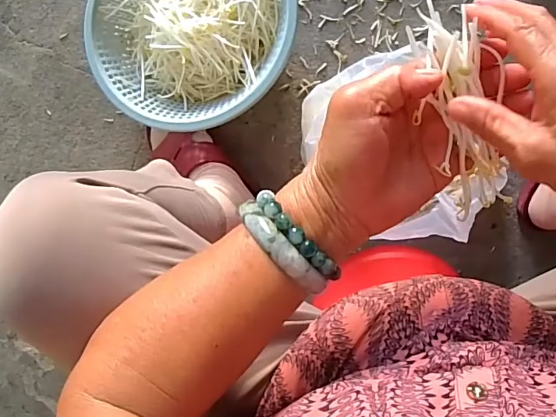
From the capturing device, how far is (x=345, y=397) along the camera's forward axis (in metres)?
0.25

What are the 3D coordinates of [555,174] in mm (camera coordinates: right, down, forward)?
(146, -16, 223)

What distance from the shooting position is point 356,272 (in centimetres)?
65.6

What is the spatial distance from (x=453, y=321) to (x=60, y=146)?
2.266ft

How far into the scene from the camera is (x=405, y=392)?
0.25 m

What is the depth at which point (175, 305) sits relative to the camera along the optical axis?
0.874 ft

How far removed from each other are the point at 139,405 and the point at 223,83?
1.579ft

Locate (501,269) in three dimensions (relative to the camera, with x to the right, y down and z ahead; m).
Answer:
(0.348, 0.104, 0.697)

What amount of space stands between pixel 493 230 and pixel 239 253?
53.3cm

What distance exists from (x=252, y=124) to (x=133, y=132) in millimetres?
196

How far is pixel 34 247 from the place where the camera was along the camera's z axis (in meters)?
0.27

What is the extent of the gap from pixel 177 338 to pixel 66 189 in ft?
0.41

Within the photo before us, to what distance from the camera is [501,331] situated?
0.34 metres

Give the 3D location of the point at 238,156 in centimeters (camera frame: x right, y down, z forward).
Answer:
(-5.9, -7.6, 70.3)

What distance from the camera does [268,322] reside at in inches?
11.06

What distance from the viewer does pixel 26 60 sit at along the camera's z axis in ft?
2.44

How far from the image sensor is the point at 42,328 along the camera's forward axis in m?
0.28

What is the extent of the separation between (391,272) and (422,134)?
0.40 metres
